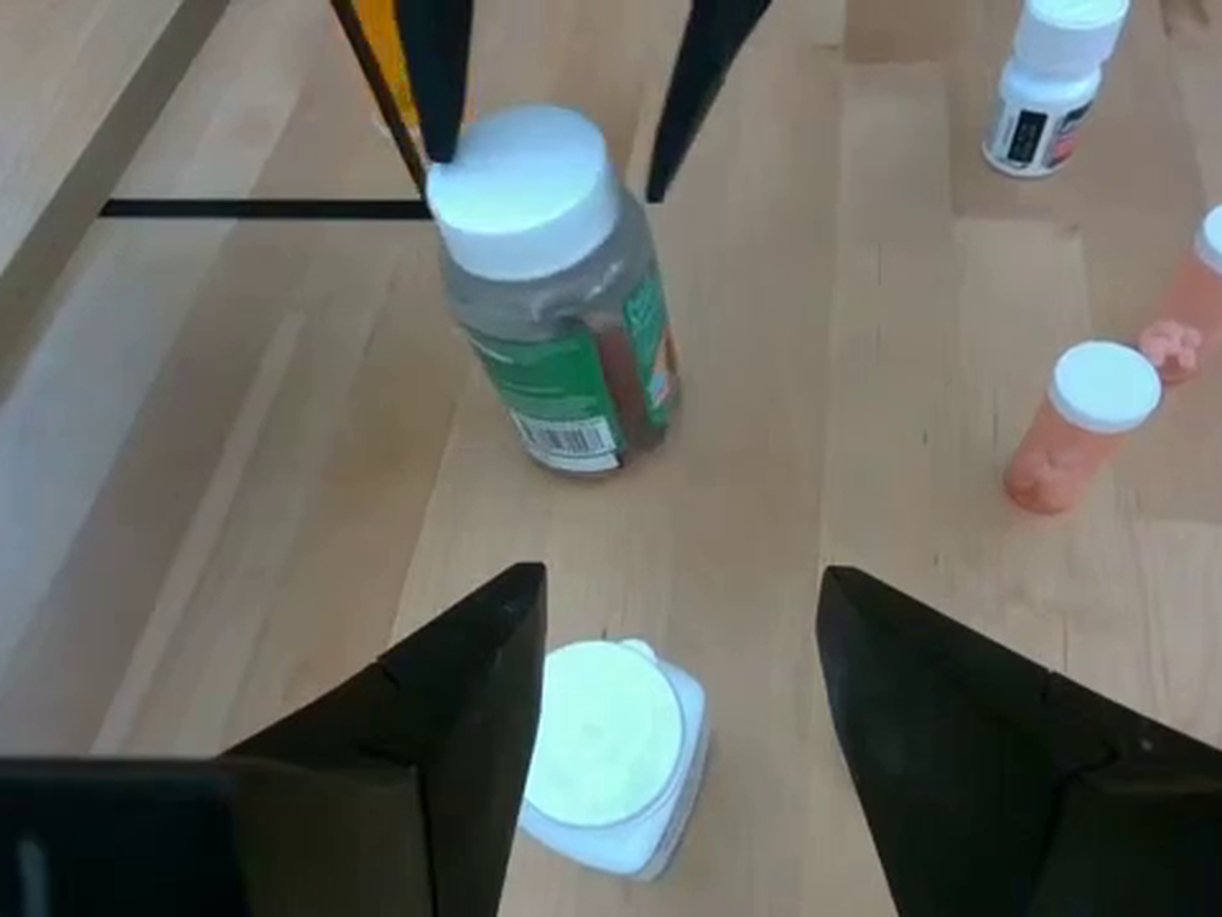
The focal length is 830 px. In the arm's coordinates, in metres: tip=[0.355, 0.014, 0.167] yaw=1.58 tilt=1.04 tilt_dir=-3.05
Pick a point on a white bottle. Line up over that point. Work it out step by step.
White bottle: pixel (604, 747)
Going straight down, the gripper lands at: (726, 894)
Error right in the image ≈ -0.022 m
Error up in the image ≈ 0.012 m
Image right, in the arm's axes = (cos(yaw), sin(yaw)) = (cos(1.58), sin(1.58)) = (-0.009, 1.000)
Image up, in the arm's axes = (-sin(yaw), cos(yaw)) = (-1.000, -0.009)
Move = error right × image right + error up × image up = -0.022 × (-0.009, 1.000) + 0.012 × (-1.000, -0.009) = (-0.012, -0.022) m
Goal = tip + move = (0.355, 0.014) + (-0.012, -0.022) = (0.343, -0.008) m
Distance to move = √((-0.012)² + (-0.022)²) = 0.025 m
Lined up already (within 0.02 m)? 0.025 ≥ 0.02, so no
